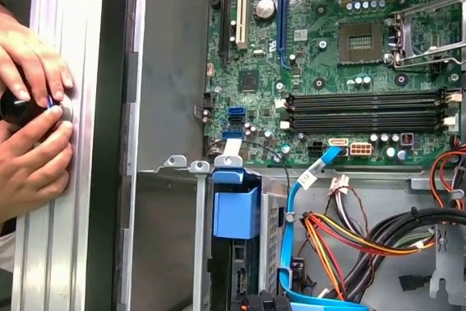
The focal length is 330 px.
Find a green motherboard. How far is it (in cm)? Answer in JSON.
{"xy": [336, 69], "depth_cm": 31.4}
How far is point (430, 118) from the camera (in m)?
0.285
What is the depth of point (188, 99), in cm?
31.6
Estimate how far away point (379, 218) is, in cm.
30.8
